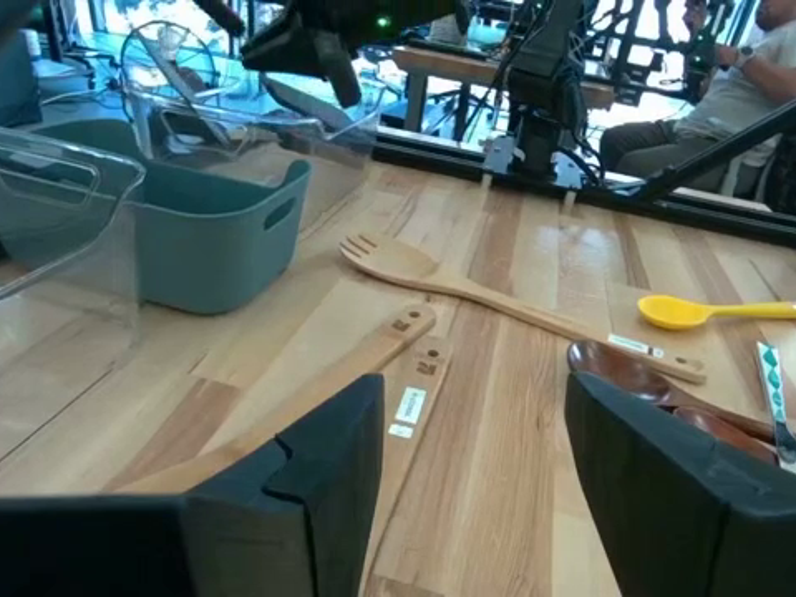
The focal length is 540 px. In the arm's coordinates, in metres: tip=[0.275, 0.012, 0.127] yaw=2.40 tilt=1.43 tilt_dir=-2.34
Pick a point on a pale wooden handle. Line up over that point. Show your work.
Pale wooden handle: pixel (412, 322)
Going straight down, the gripper lands: below the picture
Offset right in the picture ~ -0.006 m
Offset up in the picture ~ 0.244 m
Picture right, in the arm's axes = (cos(yaw), sin(yaw)) = (cos(2.40), sin(2.40)) = (-0.737, 0.675)
Picture up, in the arm's axes = (-sin(yaw), cos(yaw)) = (-0.675, -0.737)
Move = offset right * picture right + offset up * picture up = -0.006 * (-0.737, 0.675) + 0.244 * (-0.675, -0.737) = (-0.160, -0.184) m
Goal = tip + move = (0.275, 0.012) + (-0.160, -0.184) = (0.115, -0.172) m
Length of the move = sqrt((-0.160)**2 + (-0.184)**2) = 0.244 m
Lined up before moving (within 0.02 m)? 0.244 >= 0.02, so no
